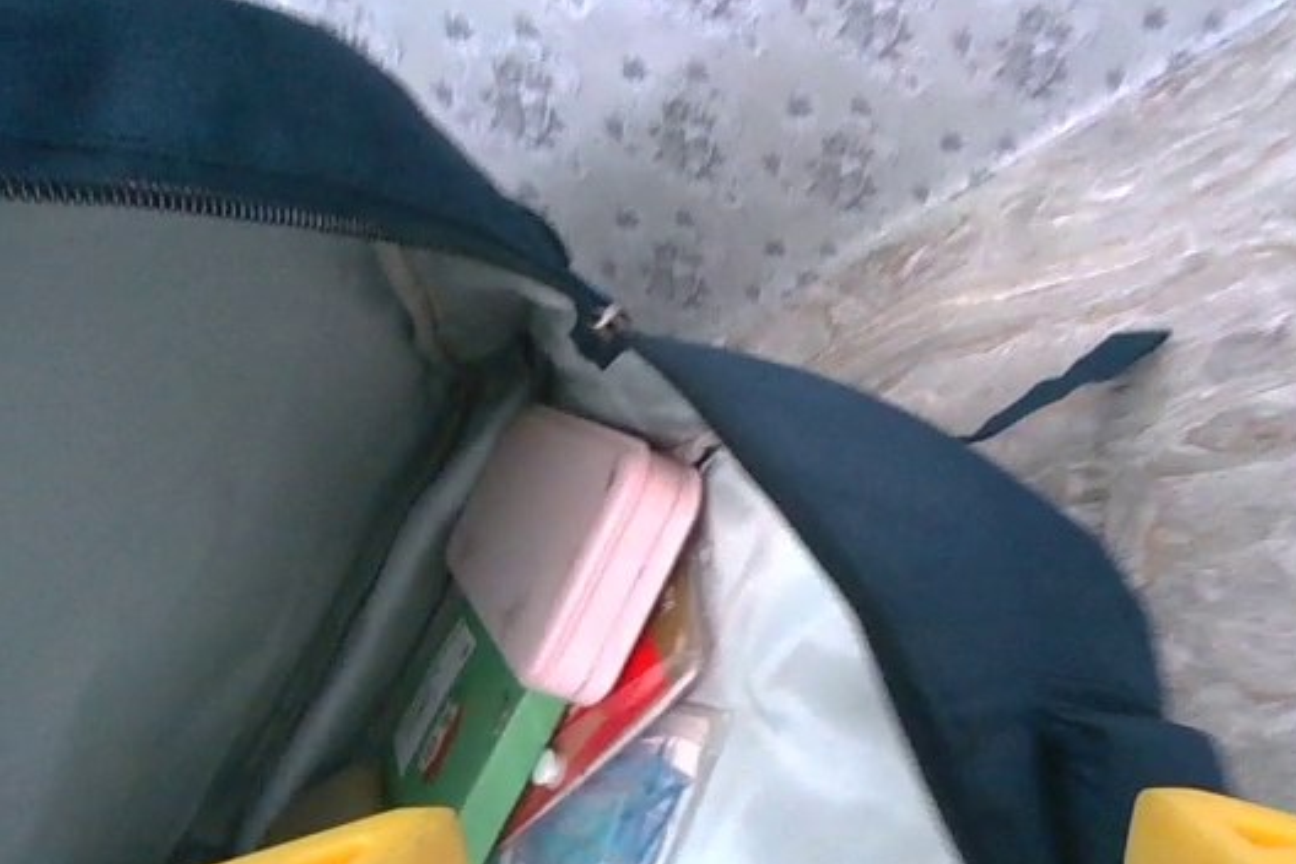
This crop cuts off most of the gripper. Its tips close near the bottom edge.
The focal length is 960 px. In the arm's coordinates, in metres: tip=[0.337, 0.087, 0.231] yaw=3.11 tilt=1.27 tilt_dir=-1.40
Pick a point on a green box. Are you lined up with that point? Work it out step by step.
Green box: pixel (465, 730)
Spot straight below the gripper: below the image
Error right in the image ≈ -0.208 m
Error up in the image ≈ 0.131 m
Image right, in the arm's axes = (cos(yaw), sin(yaw)) = (cos(3.11), sin(3.11)) = (-1.000, 0.032)
Image up, in the arm's axes = (-sin(yaw), cos(yaw)) = (-0.032, -1.000)
Move = error right × image right + error up × image up = -0.208 × (-1.000, 0.032) + 0.131 × (-0.032, -1.000) = (0.204, -0.138) m
Target = tip + move = (0.337, 0.087) + (0.204, -0.138) = (0.541, -0.051) m
Length of the move = √(0.204² + (-0.138)²) = 0.246 m
Lined up (within 0.02 m)? 0.246 ≥ 0.02, so no
